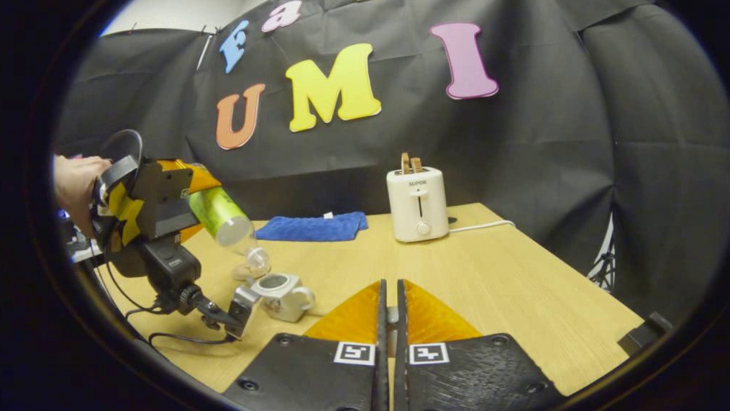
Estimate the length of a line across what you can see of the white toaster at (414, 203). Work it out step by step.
Actual span ≈ 11.9 cm
Edges: (390, 207), (445, 200)
Apparent span = √((445 - 390)² + (207 - 200)²) = 55 px
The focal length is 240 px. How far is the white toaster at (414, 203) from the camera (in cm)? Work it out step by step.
Distance = focal length × actual span / apparent span = 240 × 11.9 / 55 = 51.9 cm
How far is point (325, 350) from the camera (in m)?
0.066
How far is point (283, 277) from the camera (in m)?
0.271
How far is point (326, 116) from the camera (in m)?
0.759
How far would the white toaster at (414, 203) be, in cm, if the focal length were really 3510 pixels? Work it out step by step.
Distance = focal length × actual span / apparent span = 3510 × 11.9 / 55 = 759.4 cm
